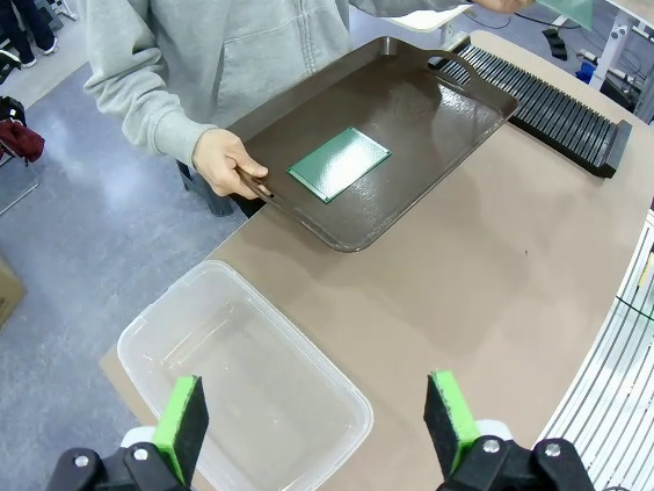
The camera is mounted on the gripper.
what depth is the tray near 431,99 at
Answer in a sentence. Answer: The distance between the lens and the tray near 431,99 is 0.652 metres.
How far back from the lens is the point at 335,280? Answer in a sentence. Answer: The point at 335,280 appears at a camera distance of 0.651 metres.
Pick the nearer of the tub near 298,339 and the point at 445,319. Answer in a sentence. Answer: Weighing the tub near 298,339 against the point at 445,319 for camera distance, the nearer is the tub near 298,339.
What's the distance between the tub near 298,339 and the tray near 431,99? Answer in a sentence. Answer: distance from the tub near 298,339 to the tray near 431,99 is roughly 0.437 metres
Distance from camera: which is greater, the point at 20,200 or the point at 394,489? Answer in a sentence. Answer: Between the point at 20,200 and the point at 394,489, the one lying at greater depth is the point at 20,200.
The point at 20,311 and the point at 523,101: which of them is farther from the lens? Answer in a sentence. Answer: Comparing the point at 523,101 and the point at 20,311, the more distant object is the point at 20,311.
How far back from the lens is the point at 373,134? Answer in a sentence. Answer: The distance between the lens and the point at 373,134 is 0.625 metres.
